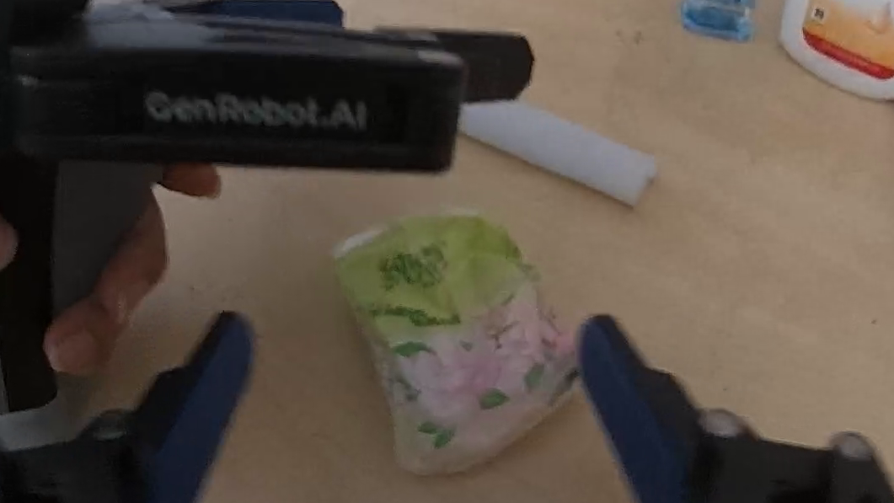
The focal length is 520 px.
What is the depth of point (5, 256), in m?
0.08
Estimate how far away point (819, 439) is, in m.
0.10
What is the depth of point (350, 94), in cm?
7.6
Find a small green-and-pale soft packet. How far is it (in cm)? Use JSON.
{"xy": [476, 360], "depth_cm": 12.4}
